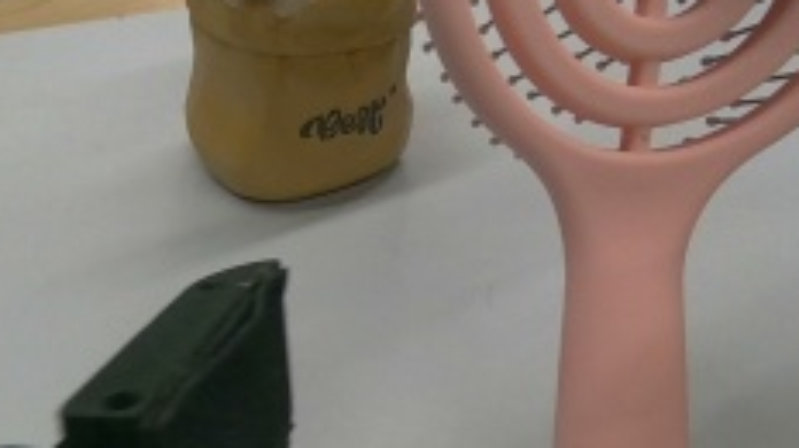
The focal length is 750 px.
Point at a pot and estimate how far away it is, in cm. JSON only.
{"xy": [304, 70], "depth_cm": 24.5}
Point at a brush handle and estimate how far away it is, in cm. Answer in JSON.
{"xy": [621, 432], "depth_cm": 11.0}
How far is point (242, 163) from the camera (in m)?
0.263
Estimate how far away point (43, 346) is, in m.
0.216
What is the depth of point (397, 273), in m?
0.258
